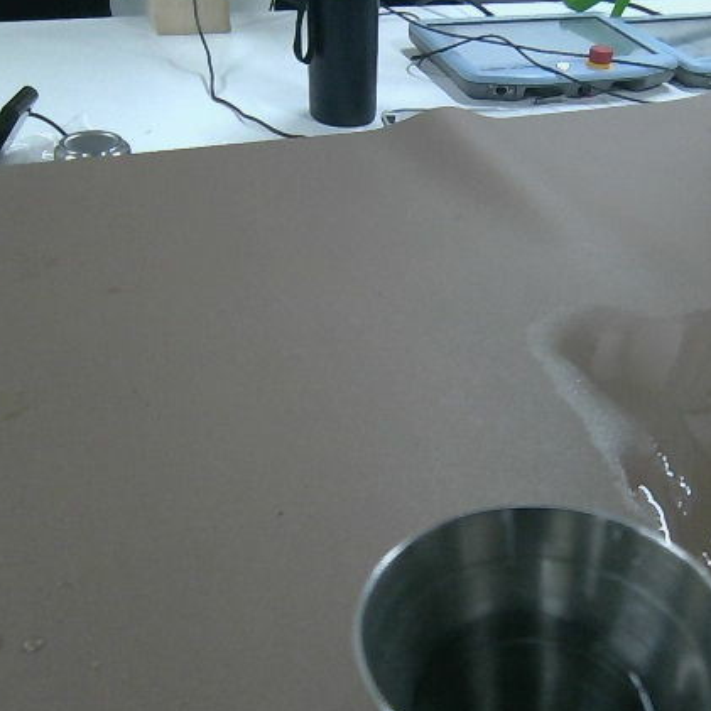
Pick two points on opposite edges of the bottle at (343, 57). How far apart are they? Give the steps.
True size ≈ 7.3 cm
Edge pixels: (304, 57), (377, 57)
Size in the image = 377 − 304 = 73 px
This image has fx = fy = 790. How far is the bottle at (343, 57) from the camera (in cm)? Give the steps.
Distance from the camera = focal length × true size ÷ size in the image = 790 × 7.3 ÷ 73 = 79.0 cm
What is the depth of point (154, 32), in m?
1.005
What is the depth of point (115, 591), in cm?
24.9
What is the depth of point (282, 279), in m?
0.397
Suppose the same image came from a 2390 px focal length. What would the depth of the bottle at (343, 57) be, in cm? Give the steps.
Distance from the camera = focal length × true size ÷ size in the image = 2390 × 7.3 ÷ 73 = 239.0 cm
